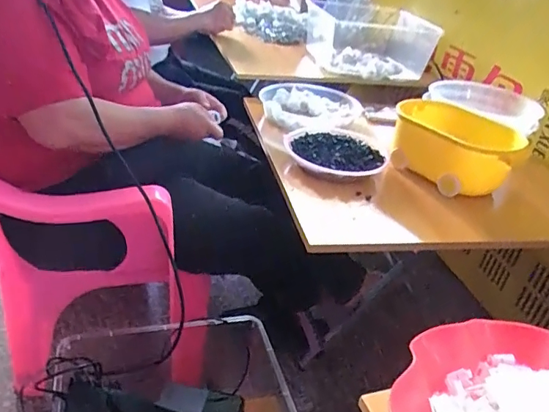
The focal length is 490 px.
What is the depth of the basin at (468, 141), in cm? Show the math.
Endpoints: (396, 107), (527, 158)
True span ~ 26.4 cm
Apparent span = sqrt((527 - 396)**2 + (158 - 107)**2) = 141 px
Depth = focal length * true span / apparent span = 490 * 26.4 / 141 = 91.7 cm
